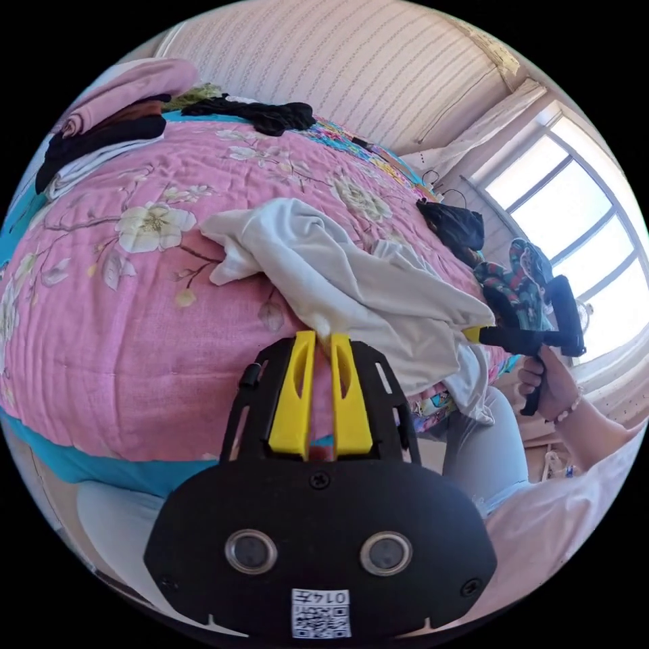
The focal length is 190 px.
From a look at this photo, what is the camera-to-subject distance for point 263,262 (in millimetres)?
141

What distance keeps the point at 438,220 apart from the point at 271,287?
0.583 m

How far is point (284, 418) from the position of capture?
6.8cm

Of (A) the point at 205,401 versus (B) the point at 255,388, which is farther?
(A) the point at 205,401

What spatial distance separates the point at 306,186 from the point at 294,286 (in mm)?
247

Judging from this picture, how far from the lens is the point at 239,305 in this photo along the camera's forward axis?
0.442 feet

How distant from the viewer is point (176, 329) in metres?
0.107

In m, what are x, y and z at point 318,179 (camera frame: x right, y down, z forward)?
(-0.018, -0.293, 0.298)

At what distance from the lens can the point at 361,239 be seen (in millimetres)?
249

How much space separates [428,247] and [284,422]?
1.514 ft

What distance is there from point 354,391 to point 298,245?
0.138 m

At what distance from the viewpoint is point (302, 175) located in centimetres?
28.0

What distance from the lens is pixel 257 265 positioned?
14.6 cm

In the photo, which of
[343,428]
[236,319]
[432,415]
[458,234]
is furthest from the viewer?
[458,234]

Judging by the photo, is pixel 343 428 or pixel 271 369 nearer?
pixel 343 428

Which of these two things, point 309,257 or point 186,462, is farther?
point 309,257

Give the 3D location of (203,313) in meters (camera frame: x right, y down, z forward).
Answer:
(-0.090, -0.013, 0.120)

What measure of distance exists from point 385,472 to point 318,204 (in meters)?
0.314

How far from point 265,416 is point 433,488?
6.5 centimetres

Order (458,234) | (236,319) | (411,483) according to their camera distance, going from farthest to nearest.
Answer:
(458,234) > (236,319) > (411,483)

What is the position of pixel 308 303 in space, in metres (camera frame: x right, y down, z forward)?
(-0.015, -0.022, 0.150)

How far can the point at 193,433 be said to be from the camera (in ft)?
0.314

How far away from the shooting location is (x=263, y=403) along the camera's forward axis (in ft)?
0.238
